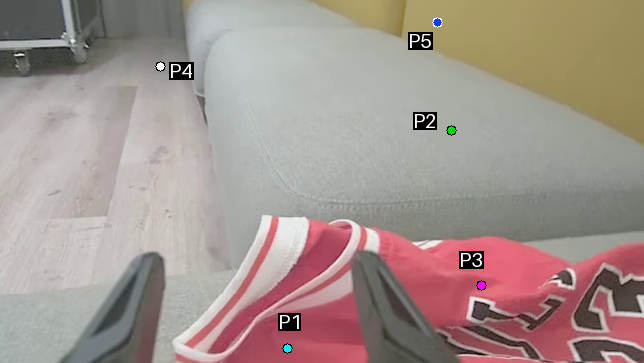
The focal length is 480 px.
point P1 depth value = 21.9 cm
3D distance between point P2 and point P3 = 42.0 cm
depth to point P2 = 64.4 cm
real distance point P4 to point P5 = 154.6 cm
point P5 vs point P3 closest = point P3
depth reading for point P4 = 240.9 cm
